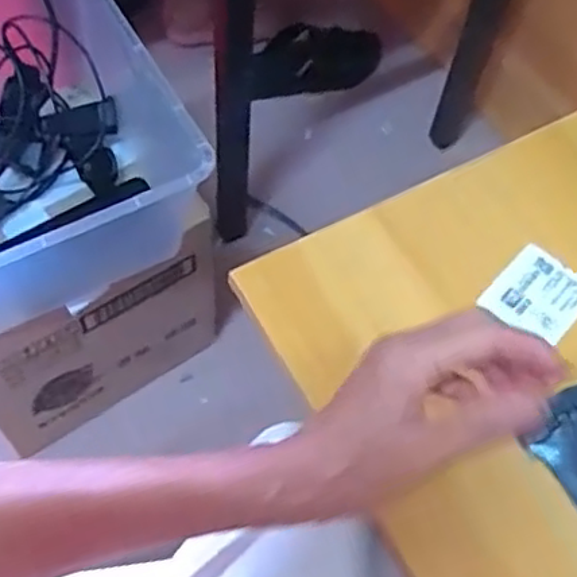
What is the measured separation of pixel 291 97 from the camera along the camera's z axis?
4.029 feet

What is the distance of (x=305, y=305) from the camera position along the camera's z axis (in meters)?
0.489

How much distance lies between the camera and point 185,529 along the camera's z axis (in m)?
0.340

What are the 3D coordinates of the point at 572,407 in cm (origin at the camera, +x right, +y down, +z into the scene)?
(15.2, 6.4, 44.0)

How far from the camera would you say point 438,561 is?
1.422 feet

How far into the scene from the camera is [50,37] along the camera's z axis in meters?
0.758

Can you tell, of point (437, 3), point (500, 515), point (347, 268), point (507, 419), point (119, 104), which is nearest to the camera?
point (507, 419)

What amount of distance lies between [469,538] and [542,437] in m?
0.067

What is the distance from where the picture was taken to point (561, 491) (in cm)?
43.0

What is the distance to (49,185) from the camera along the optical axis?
758mm

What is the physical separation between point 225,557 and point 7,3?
0.552m

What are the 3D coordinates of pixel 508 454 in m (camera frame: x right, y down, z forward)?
(0.117, 0.089, 0.436)

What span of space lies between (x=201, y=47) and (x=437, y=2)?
36.9cm

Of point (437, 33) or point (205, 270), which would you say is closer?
point (205, 270)

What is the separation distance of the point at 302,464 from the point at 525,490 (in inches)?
6.20

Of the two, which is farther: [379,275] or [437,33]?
[437,33]

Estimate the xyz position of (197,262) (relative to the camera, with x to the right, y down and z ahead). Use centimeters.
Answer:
(-9.6, -2.8, 82.3)

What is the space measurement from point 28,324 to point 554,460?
0.464 m

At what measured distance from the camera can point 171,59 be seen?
127.1 centimetres

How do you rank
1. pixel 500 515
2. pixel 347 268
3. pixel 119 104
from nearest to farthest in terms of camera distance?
pixel 500 515 < pixel 347 268 < pixel 119 104

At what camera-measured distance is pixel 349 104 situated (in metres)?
1.231

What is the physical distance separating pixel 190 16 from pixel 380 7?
29.4 centimetres

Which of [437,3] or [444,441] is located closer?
[444,441]
